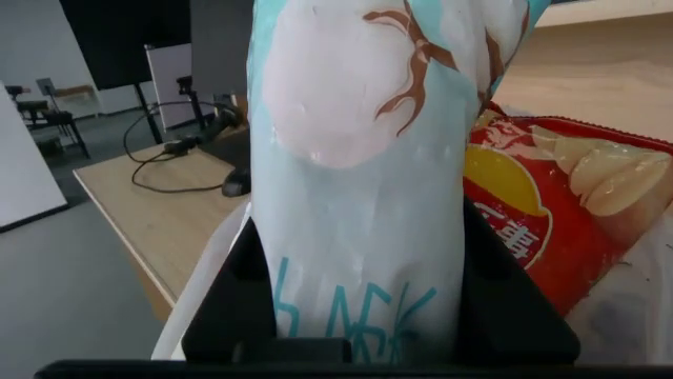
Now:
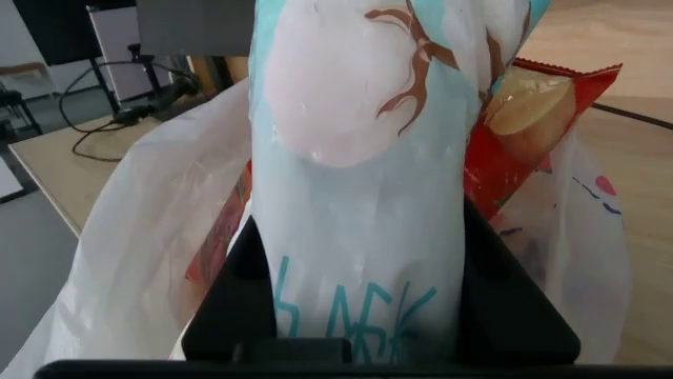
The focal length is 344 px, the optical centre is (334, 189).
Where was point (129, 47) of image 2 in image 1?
[178, 80]
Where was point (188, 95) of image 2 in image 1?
[231, 127]
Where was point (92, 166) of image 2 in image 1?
[149, 196]
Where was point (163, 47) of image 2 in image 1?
[214, 87]
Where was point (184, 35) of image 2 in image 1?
[236, 79]
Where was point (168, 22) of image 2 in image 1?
[221, 66]
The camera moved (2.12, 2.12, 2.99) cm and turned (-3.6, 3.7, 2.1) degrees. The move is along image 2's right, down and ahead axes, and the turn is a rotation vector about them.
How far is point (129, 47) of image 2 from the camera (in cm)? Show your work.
Same point in image 1: (178, 80)
Lens distortion: small
With the camera's turn undone = (178, 80) rotated by (3.6, -3.7, -2.1) degrees = (142, 58)
Shift in x = 142 − 129 = 13 px
Pixels from centre = 142 − 334 = -192 px
Depth = (focal length × move right − pixels from centre × move ahead) / shift = (344 × 2.12 − (-192) × 2.99) / 13 = (729.28 − (-574.08)) / 13 = 1303.36 / 13 = 100.3 cm
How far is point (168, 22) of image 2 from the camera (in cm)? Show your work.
Same point in image 1: (221, 66)
Lens distortion: small
With the camera's turn undone = (221, 66) rotated by (3.6, -3.7, -2.1) degrees = (187, 43)
Shift in y = 43 − 22 = 21 px
Pixels from centre = 43 − 189 = -146 px
Depth = (focal length × move down − pixels from centre × move ahead) / shift = (344 × 2.12 − (-146) × 2.99) / 21 = (729.28 − (-436.54)) / 21 = 1165.82 / 21 = 55.5 cm
